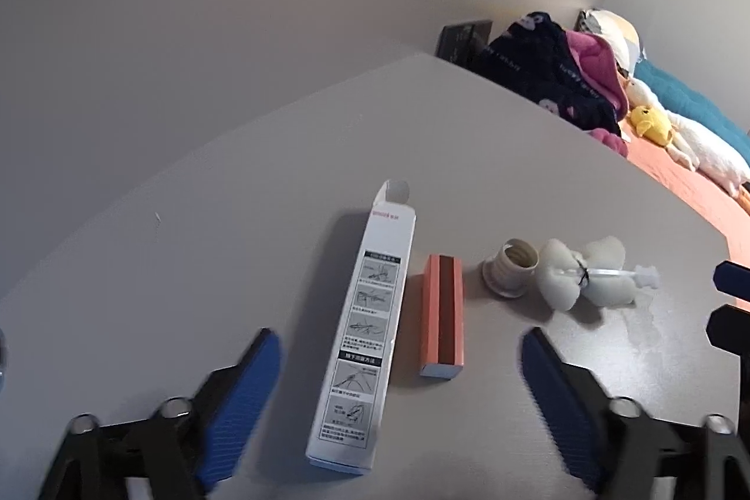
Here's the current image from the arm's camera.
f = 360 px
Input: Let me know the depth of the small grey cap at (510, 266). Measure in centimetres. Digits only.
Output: 20.2
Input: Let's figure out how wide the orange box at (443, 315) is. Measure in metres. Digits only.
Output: 0.022
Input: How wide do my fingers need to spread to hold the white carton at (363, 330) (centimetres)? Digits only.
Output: 2.6
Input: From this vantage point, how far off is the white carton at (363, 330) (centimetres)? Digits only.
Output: 15.7
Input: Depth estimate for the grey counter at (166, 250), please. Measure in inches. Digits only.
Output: 7.5
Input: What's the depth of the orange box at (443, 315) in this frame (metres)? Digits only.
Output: 0.178
